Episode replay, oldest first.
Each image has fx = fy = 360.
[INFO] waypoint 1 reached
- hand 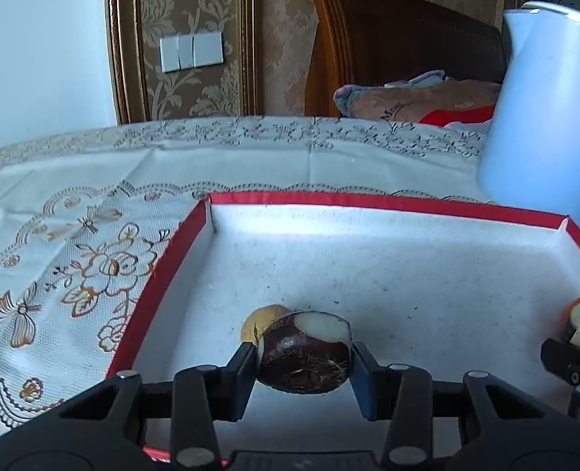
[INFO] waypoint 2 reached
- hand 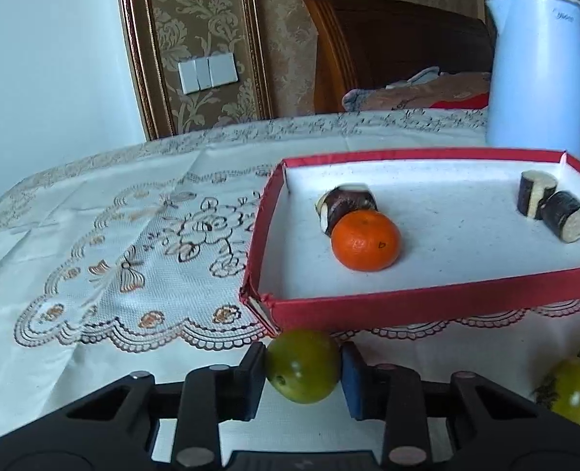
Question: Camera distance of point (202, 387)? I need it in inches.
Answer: 3.4

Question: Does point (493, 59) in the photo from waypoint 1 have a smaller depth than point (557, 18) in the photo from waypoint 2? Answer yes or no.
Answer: No

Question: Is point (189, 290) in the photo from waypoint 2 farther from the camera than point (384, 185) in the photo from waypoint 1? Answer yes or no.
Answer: No

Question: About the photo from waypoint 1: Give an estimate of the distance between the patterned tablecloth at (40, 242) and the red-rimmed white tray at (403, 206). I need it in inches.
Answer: 12.7

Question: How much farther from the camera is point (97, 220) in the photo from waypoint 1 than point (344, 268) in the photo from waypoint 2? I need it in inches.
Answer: 2.8

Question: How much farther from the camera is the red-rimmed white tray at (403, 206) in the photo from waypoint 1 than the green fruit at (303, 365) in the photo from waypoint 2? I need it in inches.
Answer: 5.4

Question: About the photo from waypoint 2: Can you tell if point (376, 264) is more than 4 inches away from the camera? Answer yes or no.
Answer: Yes

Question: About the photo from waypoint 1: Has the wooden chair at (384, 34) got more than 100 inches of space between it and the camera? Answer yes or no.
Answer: No

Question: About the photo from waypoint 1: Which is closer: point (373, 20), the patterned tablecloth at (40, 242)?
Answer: patterned tablecloth at (40, 242)

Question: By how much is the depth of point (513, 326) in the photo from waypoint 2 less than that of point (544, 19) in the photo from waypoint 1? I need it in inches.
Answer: 2.5

